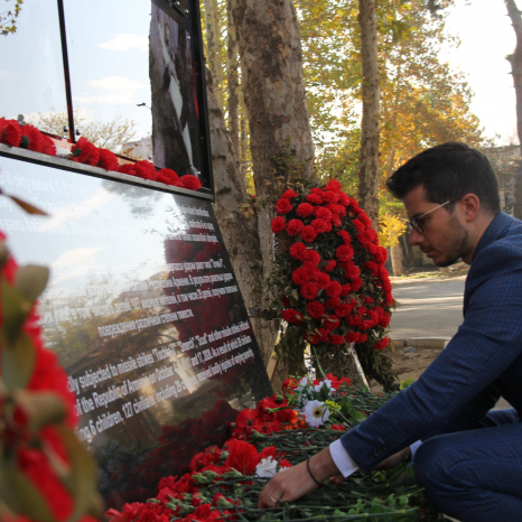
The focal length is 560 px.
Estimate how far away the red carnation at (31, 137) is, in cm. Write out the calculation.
Edges: (31, 124), (31, 150)
True size ≈ 9.9 cm
Apparent size = 150 - 124 = 26 px
Distance from the camera = focal length · true size / apparent size = 560 · 9.9 / 26 = 213.2 cm
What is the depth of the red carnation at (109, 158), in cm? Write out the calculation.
Edges: (108, 149), (108, 170)
True size ≈ 9.6 cm
Apparent size = 170 - 149 = 21 px
Distance from the camera = focal length · true size / apparent size = 560 · 9.6 / 21 = 256.0 cm
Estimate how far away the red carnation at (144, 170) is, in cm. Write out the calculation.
Edges: (134, 170), (156, 170)
True size ≈ 11.3 cm
Apparent size = 156 - 134 = 22 px
Distance from the camera = focal length · true size / apparent size = 560 · 11.3 / 22 = 287.6 cm
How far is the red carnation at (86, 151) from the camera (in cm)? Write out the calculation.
Edges: (72, 147), (99, 154)
True size ≈ 12.0 cm
Apparent size = √((99 - 72)² + (154 - 147)²) = 28 px
Distance from the camera = focal length · true size / apparent size = 560 · 12.0 / 28 = 240.0 cm
